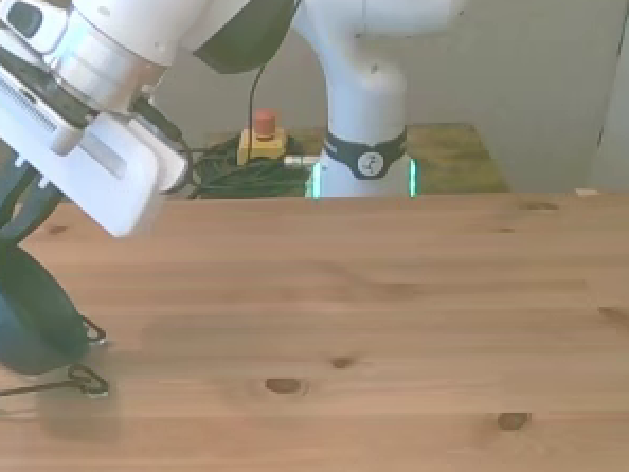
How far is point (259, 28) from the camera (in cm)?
67.9
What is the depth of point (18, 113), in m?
0.650
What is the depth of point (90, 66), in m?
0.596
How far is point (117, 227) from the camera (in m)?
0.633
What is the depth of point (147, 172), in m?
0.618
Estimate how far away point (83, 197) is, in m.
0.640
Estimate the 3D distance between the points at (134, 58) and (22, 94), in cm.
10.8
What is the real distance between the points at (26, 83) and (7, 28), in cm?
4.3
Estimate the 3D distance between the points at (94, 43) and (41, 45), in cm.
4.8
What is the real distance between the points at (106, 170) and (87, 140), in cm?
2.8
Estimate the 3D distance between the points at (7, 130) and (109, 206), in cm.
10.7
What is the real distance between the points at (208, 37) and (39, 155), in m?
0.171
